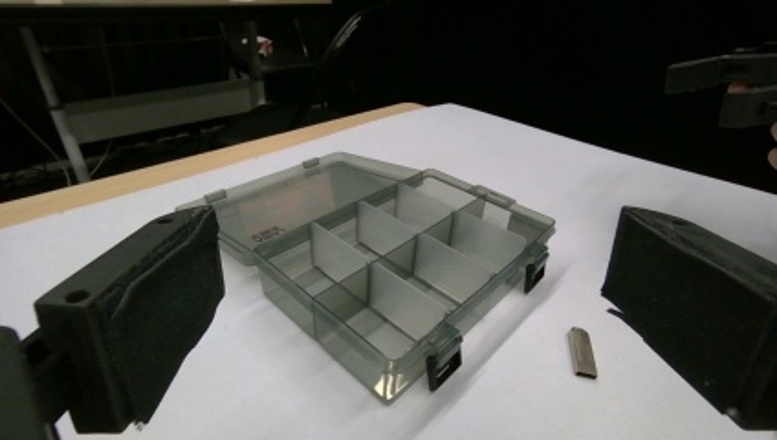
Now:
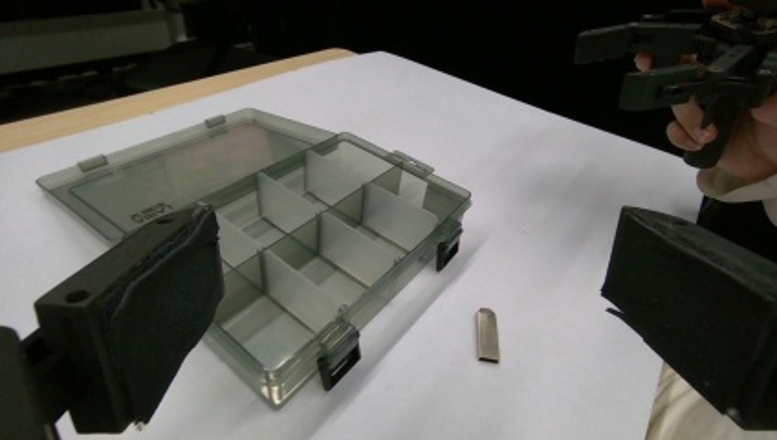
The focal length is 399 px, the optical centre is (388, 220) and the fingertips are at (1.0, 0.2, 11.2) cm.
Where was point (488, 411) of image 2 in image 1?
[590, 422]
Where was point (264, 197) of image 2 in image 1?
[363, 223]
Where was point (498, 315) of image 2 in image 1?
[591, 334]
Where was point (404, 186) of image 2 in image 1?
[486, 216]
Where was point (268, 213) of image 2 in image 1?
[364, 238]
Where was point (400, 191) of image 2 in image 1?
[483, 221]
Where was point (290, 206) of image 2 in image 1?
[387, 229]
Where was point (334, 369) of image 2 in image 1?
[439, 370]
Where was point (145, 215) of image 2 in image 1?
[263, 236]
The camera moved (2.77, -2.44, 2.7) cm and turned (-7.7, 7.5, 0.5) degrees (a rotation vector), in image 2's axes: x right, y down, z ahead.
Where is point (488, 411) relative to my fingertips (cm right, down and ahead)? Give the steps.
In image 1: (590, 422)
Lens distortion: small
Without the rotation = (590, 422) rotated by (7.7, -7.5, -0.5) degrees = (521, 349)
Parallax in y = 349 − 411 = -62 px
Pixels from centre = 349 − 220 = 129 px
Depth = (focal length × move down − pixels from centre × move ahead) ÷ parallax = (399 × (-2.44) − 129 × 2.7) ÷ (-62) = (-973.56 − 348.3) ÷ (-62) = -1321.86 ÷ (-62) = 21.3 cm
Right of the camera = (x − centre x) × depth ÷ focal length = (488 − 388) × 21.3 ÷ 399 = 5.3 cm
Down from the camera = (y − centre y) × depth ÷ focal length = (411 − 220) × 21.3 ÷ 399 = 10.2 cm
From the fingertips = (right, down, depth) − fingertips = (5.3, 10.2, 21.3) − (1.0, 0.2, 11.2) = (4.3, 10.0, 10.1) cm
Is that point where the fingertips would close? no
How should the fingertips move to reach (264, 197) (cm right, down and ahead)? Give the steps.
In image 1: (363, 223)
Lens distortion: small
Without the rotation = (363, 223) rotated by (7.7, -7.5, -0.5) degrees = (309, 169)
Parallax in x = 309 − 264 = 45 px
Pixels from centre = 309 − 388 = -79 px
Depth = (focal length × move right − pixels from centre × move ahead) ÷ parallax = (399 × 2.77 − (-79) × 2.7) ÷ 45 = (1105.23 − (-213.3)) ÷ 45 = 1318.53 ÷ 45 = 29.3 cm
Right of the camera = (x − centre x) × depth ÷ focal length = (264 − 388) × 29.3 ÷ 399 = -9.1 cm
Down from the camera = (y − centre y) × depth ÷ focal length = (197 − 220) × 29.3 ÷ 399 = -1.7 cm
From the fingertips = (right, down, depth) − fingertips = (-9.1, -1.7, 29.3) − (1.0, 0.2, 11.2) = (-10.1, -1.9, 18.1) cm
Is that point where the fingertips would close? no
